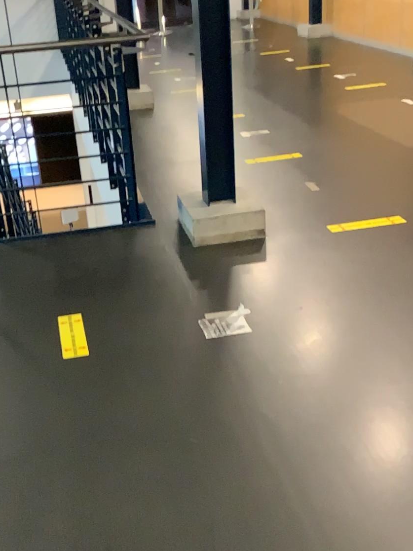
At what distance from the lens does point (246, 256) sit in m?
3.87

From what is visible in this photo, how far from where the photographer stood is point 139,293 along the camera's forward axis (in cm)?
351

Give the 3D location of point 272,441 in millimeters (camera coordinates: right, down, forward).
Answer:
(202, 507, 2380)

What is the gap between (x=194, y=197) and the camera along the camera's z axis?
183 inches

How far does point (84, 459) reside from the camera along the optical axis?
234 cm

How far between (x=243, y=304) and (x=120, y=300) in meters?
0.54

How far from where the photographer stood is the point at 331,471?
2.23m

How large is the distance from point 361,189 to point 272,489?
293cm

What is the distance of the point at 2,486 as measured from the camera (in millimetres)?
2240

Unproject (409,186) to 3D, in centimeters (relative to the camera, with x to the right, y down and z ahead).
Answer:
(119, -52, 474)

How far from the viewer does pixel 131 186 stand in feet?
14.8

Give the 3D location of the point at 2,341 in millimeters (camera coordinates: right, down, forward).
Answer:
(-825, 266, 3128)

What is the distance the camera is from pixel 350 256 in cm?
379

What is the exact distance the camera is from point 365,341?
295 centimetres
